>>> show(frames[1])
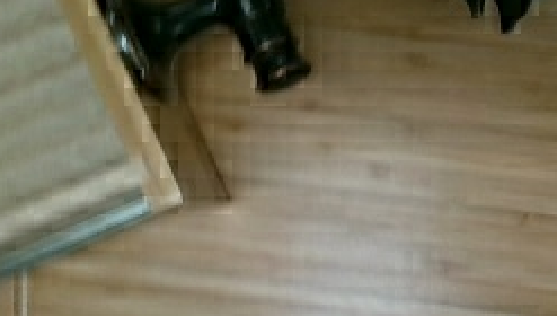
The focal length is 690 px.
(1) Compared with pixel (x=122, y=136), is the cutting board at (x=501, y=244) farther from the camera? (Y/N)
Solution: Y.
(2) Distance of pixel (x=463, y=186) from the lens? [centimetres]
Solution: 34 centimetres.
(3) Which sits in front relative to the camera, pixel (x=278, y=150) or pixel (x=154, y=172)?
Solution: Pixel (x=154, y=172).
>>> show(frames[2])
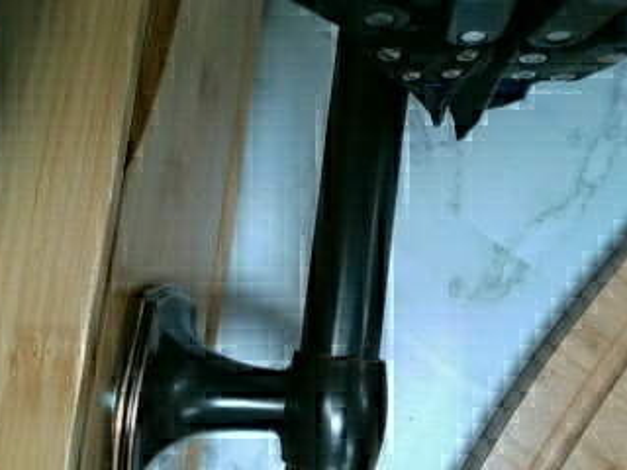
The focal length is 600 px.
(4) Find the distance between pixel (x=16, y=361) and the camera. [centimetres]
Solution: 11 centimetres.
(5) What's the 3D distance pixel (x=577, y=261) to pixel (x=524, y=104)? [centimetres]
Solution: 7 centimetres.
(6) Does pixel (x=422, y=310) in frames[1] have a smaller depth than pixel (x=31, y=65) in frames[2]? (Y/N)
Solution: N.
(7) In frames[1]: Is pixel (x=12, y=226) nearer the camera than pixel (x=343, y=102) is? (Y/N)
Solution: Y.
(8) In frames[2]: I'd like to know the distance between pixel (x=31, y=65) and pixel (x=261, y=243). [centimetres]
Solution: 13 centimetres.
